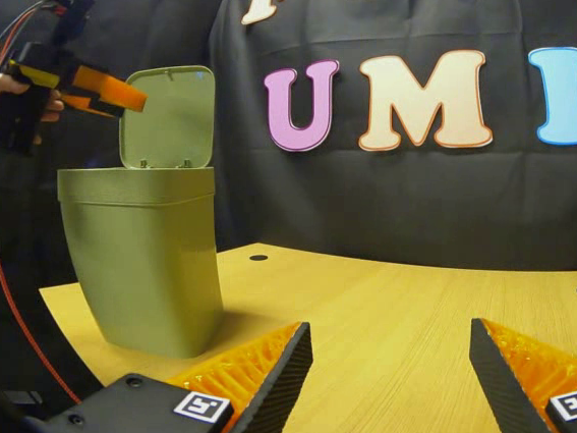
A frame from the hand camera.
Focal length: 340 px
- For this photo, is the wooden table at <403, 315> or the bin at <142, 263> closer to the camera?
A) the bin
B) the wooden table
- A)
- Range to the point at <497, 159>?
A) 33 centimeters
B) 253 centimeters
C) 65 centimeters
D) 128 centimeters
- C)
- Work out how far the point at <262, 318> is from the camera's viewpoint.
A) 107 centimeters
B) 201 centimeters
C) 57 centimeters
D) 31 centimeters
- C)
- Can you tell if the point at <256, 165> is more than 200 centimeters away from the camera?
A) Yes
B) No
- B)
